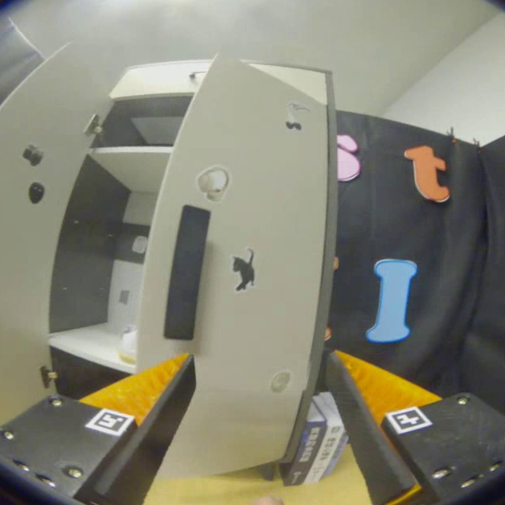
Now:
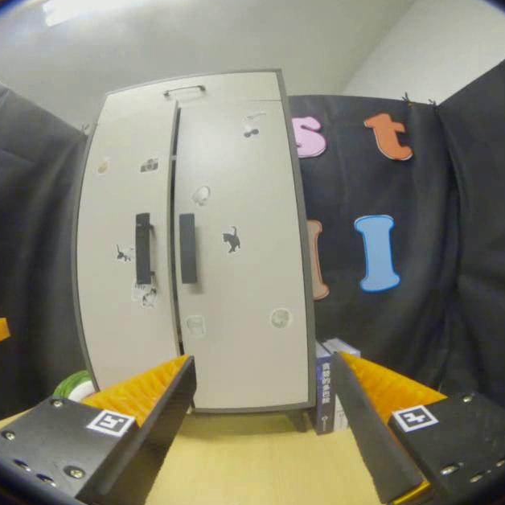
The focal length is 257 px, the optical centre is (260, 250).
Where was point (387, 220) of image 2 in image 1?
[409, 267]
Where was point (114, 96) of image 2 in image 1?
[136, 70]
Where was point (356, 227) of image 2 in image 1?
[376, 270]
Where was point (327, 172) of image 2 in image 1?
[356, 201]
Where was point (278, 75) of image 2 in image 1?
[328, 78]
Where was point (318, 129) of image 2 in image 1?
[354, 150]
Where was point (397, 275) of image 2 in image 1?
[407, 328]
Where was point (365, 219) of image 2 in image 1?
[387, 262]
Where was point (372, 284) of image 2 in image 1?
[379, 334]
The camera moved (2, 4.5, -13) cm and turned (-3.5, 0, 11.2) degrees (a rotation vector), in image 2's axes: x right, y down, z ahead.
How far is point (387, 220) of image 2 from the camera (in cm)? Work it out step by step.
In image 1: (409, 267)
Lens distortion: too large to triangulate
Depth ≈ 90.3 cm
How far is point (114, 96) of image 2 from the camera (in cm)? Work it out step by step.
In image 1: (136, 70)
Lens distortion: too large to triangulate
Depth ≈ 55.6 cm
